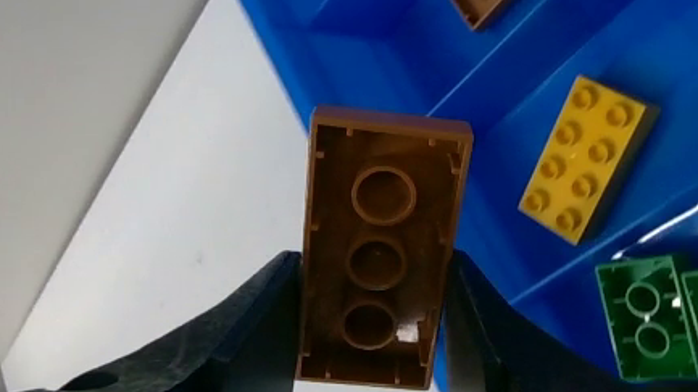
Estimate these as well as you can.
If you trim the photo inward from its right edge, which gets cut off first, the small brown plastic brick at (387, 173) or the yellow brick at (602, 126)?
the yellow brick
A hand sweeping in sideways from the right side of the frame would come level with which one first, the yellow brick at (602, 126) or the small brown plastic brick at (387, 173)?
the yellow brick
